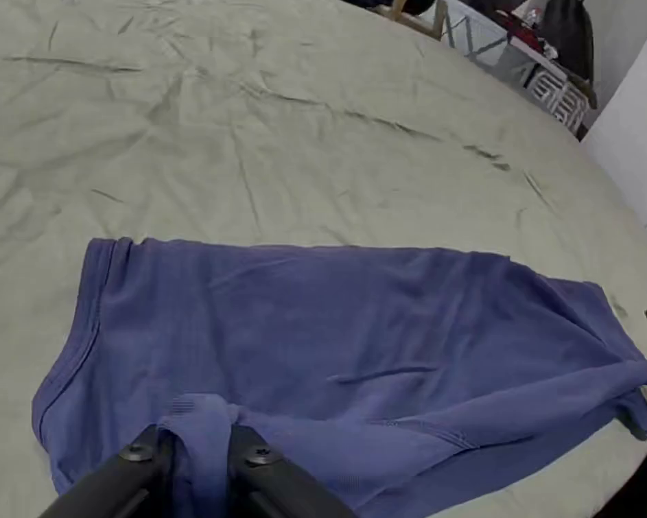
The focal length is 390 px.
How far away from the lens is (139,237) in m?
0.211

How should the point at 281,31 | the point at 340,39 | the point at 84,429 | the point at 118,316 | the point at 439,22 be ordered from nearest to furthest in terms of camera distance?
the point at 84,429
the point at 118,316
the point at 281,31
the point at 340,39
the point at 439,22

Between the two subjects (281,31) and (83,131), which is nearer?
(83,131)

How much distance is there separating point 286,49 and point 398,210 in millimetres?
314

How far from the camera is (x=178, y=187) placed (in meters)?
0.250

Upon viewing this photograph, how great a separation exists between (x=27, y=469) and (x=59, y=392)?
0.125 ft

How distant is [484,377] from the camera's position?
25.0cm

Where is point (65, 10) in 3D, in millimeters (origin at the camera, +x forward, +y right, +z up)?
(368, -316, 342)

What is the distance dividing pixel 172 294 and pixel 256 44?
42.7cm

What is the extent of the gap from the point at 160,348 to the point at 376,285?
5.50 inches

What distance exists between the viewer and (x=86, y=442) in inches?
4.98

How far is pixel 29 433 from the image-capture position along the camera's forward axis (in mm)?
121

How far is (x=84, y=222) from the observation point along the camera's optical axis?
0.199m

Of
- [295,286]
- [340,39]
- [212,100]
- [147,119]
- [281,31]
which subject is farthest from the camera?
[340,39]

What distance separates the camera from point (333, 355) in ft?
0.684

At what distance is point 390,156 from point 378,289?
20.6 cm

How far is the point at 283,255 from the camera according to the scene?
0.231 m

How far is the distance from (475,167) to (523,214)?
8.8 centimetres

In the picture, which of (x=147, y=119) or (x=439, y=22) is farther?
(x=439, y=22)

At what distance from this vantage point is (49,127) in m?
0.231

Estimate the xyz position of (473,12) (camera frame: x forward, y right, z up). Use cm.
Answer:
(108.1, 54.4, 77.5)

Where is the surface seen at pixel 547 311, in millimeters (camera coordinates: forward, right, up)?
(325, 206, -45)

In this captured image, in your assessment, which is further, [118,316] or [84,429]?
[118,316]
